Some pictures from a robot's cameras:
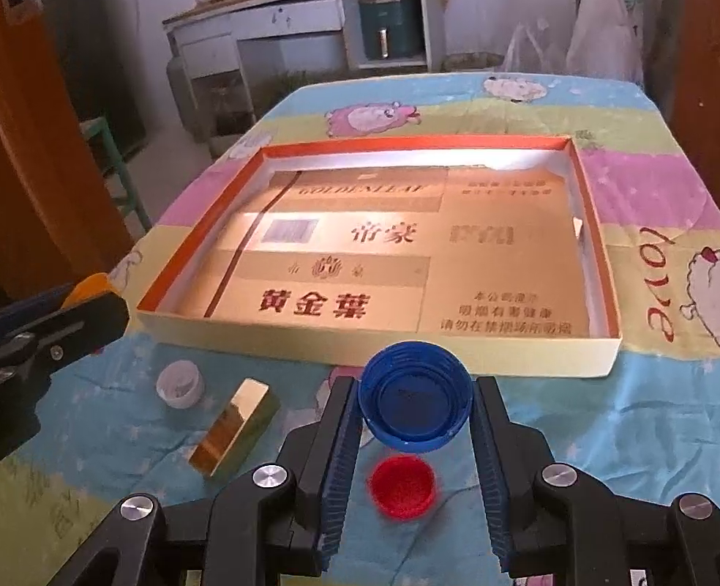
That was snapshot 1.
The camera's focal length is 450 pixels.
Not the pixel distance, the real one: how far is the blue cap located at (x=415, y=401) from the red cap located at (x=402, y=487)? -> Around 9.6 centimeters
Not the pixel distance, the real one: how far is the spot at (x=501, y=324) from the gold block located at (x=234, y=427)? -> Around 16.1 centimeters
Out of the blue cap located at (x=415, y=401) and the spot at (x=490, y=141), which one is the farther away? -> The spot at (x=490, y=141)
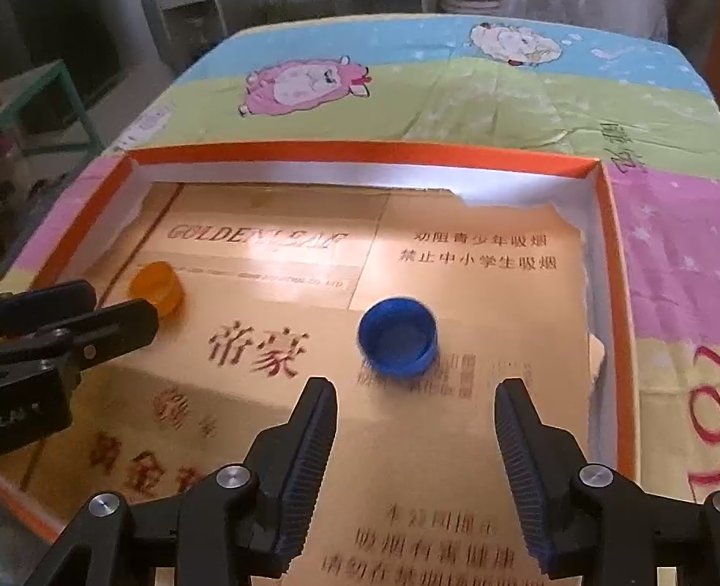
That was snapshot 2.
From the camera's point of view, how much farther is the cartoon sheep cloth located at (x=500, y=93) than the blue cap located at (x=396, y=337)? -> Around 12.7 centimeters
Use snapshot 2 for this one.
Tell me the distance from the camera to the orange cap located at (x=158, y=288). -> Around 21.3 centimeters
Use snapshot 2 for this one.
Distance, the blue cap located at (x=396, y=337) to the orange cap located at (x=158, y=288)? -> Around 12.4 centimeters
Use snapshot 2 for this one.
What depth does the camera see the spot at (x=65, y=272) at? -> Around 23.7 centimeters
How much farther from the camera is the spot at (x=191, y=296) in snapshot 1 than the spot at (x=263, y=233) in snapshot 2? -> 8.8 centimeters
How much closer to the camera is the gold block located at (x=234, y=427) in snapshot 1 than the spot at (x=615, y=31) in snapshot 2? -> 72.3 centimeters
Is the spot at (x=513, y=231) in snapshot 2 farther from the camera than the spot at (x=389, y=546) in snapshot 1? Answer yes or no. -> Yes
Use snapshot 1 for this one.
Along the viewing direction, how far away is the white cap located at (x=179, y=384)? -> Around 26.0 centimeters
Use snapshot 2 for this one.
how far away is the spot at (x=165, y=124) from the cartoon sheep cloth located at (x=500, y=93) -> Around 28.7 centimeters
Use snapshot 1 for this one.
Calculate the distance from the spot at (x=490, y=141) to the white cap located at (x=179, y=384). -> Around 31.3 centimeters
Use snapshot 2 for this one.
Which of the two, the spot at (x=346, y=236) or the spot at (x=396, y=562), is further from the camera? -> The spot at (x=346, y=236)
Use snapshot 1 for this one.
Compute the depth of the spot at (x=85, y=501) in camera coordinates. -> Around 21.6 centimeters
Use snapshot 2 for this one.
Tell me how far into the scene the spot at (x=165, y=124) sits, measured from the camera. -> Around 36.0 centimeters
